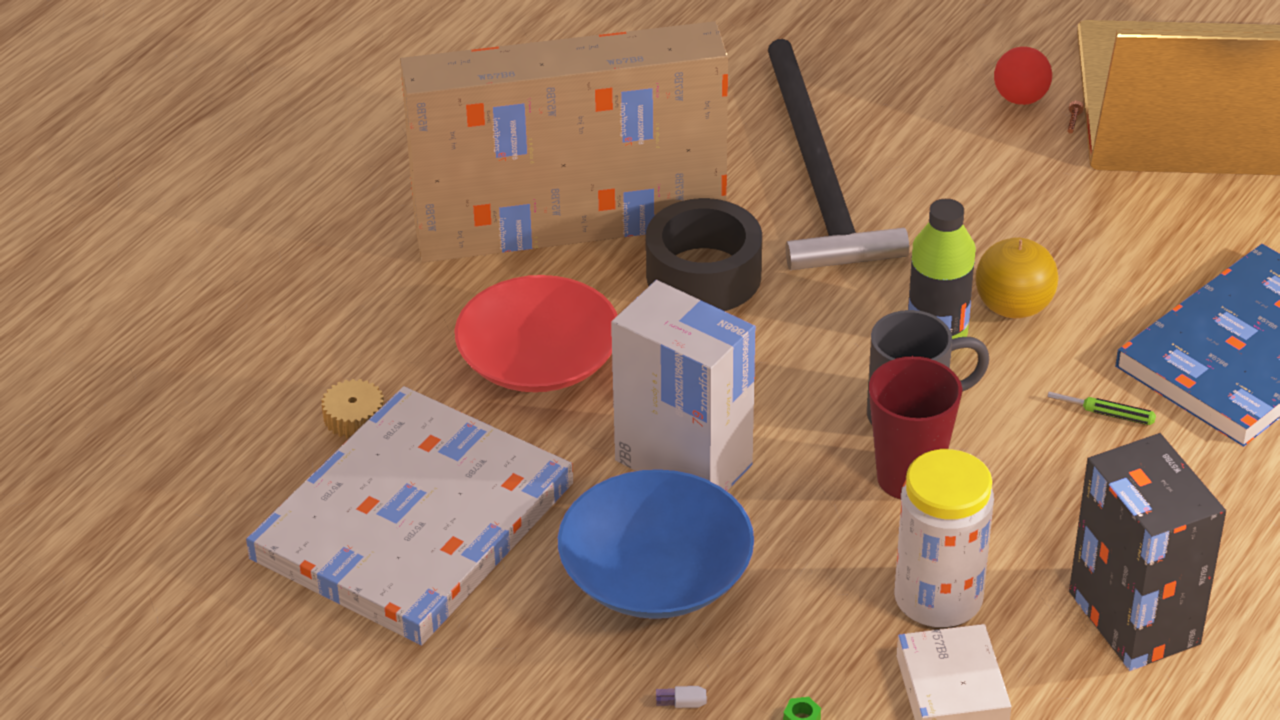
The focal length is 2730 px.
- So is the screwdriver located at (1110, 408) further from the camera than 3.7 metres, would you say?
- no
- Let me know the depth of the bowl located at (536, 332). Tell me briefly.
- 2.44 metres.
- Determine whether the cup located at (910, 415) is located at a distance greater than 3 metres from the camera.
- no
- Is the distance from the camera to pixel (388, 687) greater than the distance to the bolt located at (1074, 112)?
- no
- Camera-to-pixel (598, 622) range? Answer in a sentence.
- I'd say 2.19 metres.
